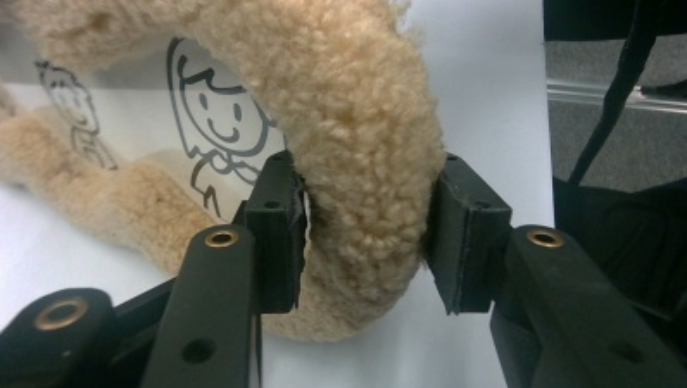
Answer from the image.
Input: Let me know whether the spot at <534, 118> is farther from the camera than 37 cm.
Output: No.
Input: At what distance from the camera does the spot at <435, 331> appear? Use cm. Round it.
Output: 14
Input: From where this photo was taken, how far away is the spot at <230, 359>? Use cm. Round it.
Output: 5
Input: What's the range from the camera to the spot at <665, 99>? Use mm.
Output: 1047
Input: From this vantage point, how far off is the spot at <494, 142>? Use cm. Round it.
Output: 19
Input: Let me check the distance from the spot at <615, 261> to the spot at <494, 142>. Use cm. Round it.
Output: 14
